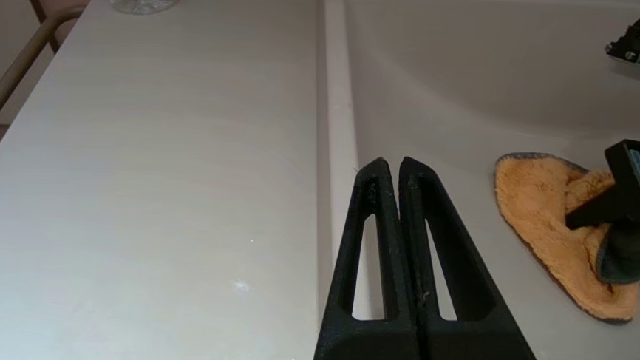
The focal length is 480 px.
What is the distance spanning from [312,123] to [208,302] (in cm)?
16.8

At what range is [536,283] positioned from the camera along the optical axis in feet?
1.16

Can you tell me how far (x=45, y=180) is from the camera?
33.4 cm

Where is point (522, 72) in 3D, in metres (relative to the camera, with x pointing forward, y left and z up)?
(0.444, -0.190, 0.101)

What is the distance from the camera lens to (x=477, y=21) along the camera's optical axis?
42.1 centimetres

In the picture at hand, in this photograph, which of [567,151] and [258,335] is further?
[567,151]

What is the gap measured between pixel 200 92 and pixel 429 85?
20.8 centimetres

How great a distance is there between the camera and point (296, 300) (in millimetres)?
274

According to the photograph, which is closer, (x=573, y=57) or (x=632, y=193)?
(x=632, y=193)

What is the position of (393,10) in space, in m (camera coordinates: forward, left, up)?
(0.418, -0.064, 0.146)

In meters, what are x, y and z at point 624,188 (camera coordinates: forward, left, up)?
(0.299, -0.198, -0.006)

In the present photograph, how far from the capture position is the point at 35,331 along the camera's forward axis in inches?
10.21

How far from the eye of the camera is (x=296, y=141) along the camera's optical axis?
1.209 ft

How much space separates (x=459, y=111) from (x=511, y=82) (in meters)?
0.06

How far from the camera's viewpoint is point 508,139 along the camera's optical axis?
18.27 inches

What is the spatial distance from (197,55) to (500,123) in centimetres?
29.6

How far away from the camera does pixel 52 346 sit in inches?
9.98

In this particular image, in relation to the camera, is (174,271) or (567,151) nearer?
(174,271)

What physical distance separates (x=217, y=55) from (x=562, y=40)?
314 mm

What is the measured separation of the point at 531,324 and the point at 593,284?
0.190ft

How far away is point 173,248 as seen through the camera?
11.73 inches
